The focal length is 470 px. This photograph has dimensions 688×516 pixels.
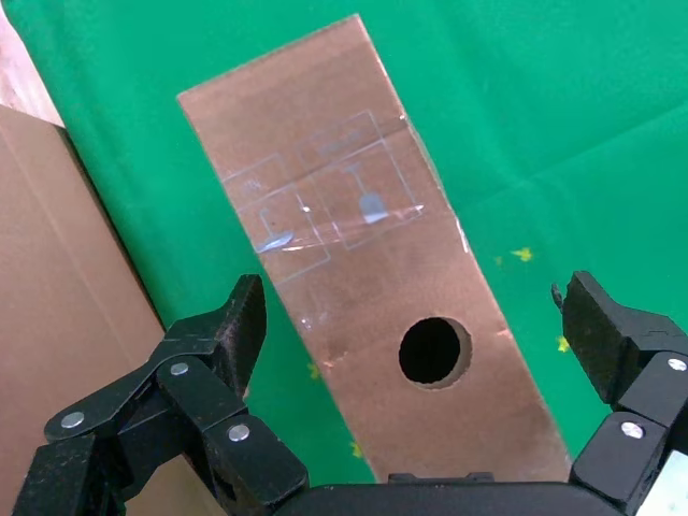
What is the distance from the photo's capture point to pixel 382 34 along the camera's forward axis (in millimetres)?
441

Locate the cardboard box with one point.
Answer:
[378, 280]

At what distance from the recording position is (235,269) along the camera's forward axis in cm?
47.8

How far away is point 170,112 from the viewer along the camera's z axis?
457 mm

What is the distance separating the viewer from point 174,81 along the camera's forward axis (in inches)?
17.82

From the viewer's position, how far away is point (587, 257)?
422mm

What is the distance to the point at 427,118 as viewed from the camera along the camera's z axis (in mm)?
442
